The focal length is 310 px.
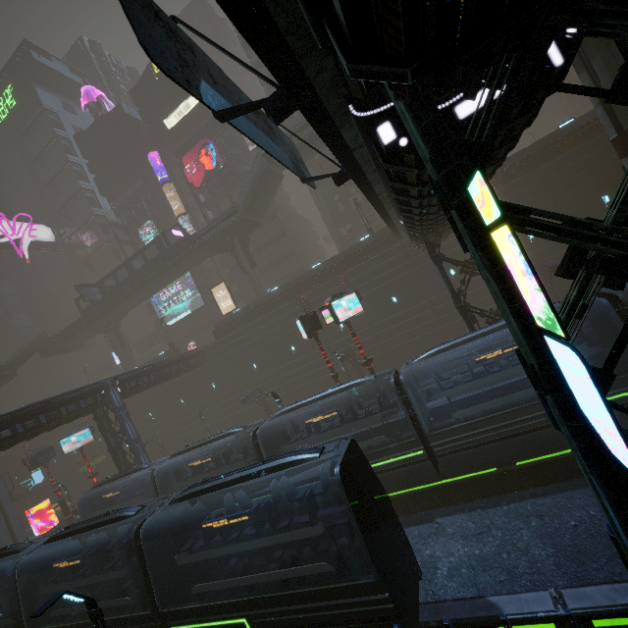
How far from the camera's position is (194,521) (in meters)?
12.6

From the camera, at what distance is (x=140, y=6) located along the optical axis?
16.7 feet

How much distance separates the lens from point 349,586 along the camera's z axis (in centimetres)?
791

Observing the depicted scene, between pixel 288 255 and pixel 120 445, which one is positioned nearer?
pixel 120 445

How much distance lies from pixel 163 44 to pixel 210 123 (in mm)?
48651

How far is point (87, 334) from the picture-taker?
50.3m

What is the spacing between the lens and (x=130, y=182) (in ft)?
177

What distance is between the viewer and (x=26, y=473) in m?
54.5

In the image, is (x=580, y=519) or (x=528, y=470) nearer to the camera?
(x=580, y=519)

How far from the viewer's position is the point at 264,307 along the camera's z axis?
118 feet

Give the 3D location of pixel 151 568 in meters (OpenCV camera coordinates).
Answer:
(-5.47, 8.58, 10.58)

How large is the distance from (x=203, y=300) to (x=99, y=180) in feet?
95.8

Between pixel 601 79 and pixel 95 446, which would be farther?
pixel 95 446

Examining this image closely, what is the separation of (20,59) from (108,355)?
6341cm

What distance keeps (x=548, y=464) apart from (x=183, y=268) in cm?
4204

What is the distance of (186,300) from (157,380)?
22.7m

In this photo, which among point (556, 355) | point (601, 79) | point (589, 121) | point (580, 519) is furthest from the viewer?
point (589, 121)

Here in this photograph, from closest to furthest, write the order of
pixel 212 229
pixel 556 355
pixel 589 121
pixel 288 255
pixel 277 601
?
pixel 556 355 < pixel 277 601 < pixel 589 121 < pixel 212 229 < pixel 288 255

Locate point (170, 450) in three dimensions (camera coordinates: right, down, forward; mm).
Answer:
(-19629, 18691, 42875)

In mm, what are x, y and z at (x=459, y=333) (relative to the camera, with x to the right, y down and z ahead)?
(13530, 1777, 29156)

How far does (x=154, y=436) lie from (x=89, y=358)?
40.9 metres

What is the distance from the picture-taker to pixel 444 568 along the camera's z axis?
1088cm

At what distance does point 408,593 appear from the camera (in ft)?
28.1
